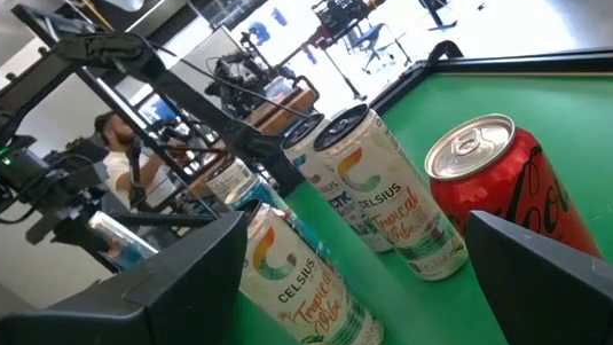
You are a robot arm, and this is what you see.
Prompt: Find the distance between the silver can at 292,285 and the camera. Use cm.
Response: ~26.6 cm

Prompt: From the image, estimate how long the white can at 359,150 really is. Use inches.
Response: ~6.6 in

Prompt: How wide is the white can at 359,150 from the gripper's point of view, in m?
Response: ~0.053 m

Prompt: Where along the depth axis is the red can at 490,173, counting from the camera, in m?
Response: ~0.196 m

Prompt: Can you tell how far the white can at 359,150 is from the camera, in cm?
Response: ~28.0 cm

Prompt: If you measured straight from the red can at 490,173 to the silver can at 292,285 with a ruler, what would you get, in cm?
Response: ~15.5 cm

